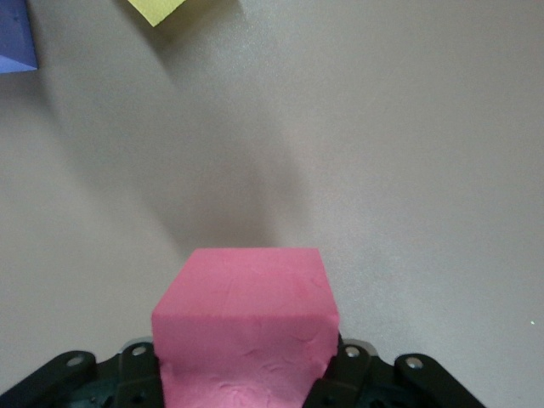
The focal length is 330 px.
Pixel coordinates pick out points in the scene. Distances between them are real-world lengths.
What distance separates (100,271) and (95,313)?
1.28 inches

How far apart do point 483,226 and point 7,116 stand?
33.0 cm

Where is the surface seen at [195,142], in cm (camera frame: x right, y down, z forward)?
(-5.3, -4.3, 21.9)

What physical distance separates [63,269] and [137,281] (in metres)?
0.05

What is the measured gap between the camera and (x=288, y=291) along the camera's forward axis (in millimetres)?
122

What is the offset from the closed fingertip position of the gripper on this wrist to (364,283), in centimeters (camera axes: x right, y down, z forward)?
(7.4, -0.9, 6.8)

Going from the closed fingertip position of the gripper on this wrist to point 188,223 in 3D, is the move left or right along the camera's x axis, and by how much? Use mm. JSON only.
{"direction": "left", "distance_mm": 49}

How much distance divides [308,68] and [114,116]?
0.13 m

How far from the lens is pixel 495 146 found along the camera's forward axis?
217 millimetres

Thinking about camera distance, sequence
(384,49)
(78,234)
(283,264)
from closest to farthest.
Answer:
(283,264) → (384,49) → (78,234)

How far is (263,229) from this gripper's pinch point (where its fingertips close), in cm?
7.9

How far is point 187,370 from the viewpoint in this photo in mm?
109

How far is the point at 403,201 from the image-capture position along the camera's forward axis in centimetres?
22.4

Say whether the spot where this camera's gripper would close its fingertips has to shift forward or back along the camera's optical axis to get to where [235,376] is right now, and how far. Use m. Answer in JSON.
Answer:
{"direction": "back", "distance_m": 0.053}

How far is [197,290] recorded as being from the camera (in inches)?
4.82

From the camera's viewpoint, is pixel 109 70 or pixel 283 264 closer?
pixel 283 264

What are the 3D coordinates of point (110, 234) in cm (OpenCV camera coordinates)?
(-11.4, 1.9, 22.9)

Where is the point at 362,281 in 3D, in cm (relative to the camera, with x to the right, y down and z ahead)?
(6.2, 5.2, 23.2)

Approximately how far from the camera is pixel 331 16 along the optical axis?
0.677 feet

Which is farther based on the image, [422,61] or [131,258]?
[131,258]

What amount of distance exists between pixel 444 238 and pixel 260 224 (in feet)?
0.42

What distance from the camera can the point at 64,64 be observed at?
21.2 centimetres

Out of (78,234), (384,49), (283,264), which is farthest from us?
(78,234)

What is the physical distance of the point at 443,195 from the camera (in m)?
0.22

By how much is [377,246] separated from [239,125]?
0.411 feet

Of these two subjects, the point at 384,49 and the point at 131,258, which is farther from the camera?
the point at 131,258

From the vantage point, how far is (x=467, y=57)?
0.21 m
